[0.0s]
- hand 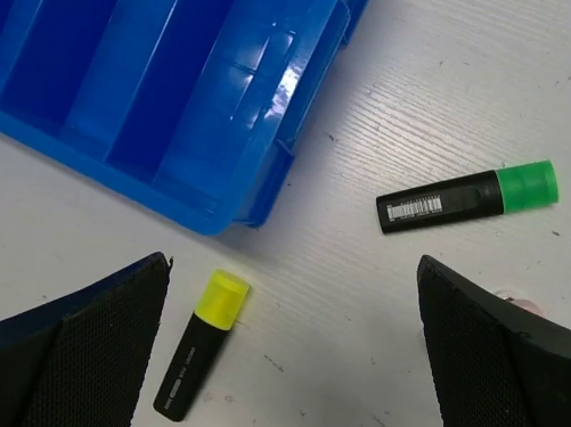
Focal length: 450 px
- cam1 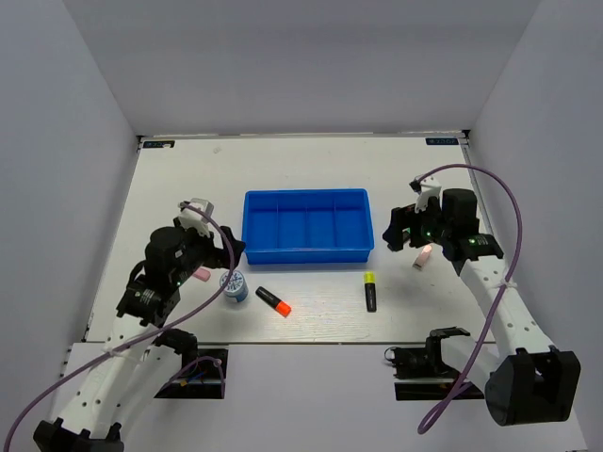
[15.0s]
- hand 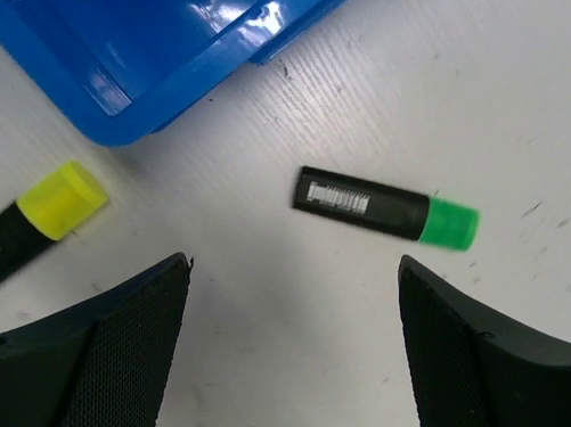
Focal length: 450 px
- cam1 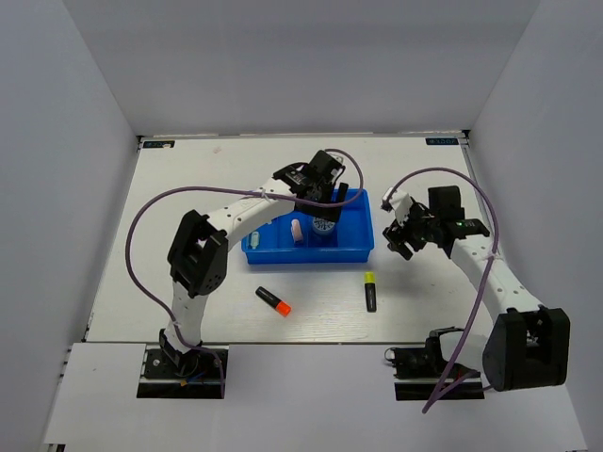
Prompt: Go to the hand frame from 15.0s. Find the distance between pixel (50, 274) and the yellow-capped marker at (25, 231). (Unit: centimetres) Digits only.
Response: 3.1

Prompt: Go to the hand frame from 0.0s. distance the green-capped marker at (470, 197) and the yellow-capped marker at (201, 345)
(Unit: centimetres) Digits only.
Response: 19.3

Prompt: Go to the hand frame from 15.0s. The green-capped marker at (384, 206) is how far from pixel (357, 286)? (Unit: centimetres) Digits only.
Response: 5.2

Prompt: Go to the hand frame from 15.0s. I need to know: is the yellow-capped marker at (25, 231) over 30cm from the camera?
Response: No

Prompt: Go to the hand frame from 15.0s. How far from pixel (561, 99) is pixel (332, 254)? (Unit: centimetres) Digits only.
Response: 16.4

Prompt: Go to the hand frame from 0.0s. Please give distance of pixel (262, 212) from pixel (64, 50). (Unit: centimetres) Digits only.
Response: 17.1

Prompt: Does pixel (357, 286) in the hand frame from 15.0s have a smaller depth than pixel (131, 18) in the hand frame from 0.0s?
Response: Yes

